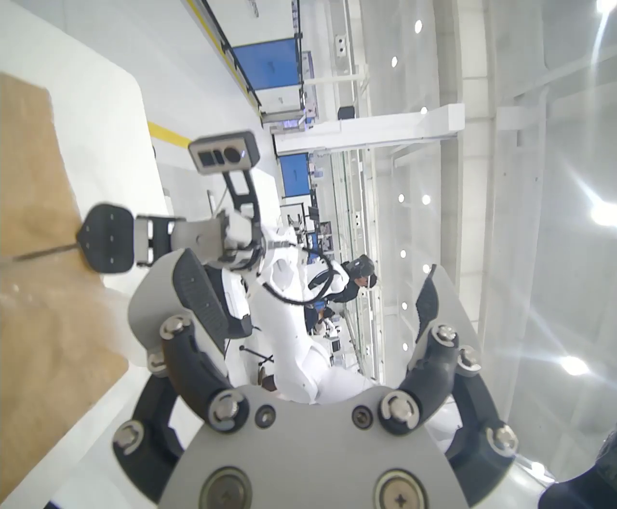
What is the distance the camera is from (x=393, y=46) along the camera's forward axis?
190.44 inches

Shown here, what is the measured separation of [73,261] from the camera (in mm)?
162

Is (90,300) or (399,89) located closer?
(90,300)

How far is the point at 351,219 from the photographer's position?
6.712m

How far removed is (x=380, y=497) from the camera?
0.149 feet

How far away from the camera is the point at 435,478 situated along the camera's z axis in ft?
0.154

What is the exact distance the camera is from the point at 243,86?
12.825 feet

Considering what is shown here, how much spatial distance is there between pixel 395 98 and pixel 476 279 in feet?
14.467

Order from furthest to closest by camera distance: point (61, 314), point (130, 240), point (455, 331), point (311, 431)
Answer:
point (130, 240), point (61, 314), point (455, 331), point (311, 431)

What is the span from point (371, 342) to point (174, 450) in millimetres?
7093

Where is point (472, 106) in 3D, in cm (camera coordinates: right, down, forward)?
(284.6, -267.1, 394.4)

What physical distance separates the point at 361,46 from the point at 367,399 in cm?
671.8

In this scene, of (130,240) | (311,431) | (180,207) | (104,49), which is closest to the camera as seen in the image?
(311,431)

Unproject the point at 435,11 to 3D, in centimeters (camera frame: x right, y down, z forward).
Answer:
(234.5, -470.8, 400.2)

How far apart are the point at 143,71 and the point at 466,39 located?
4955 millimetres

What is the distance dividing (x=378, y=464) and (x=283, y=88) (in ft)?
17.844

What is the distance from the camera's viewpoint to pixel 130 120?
447 mm

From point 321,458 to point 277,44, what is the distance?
438.0cm

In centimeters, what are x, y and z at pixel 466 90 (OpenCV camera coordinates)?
(270.1, -291.5, 386.4)

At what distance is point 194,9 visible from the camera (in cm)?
210.4

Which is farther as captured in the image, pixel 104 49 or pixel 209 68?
pixel 209 68

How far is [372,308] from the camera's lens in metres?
6.509
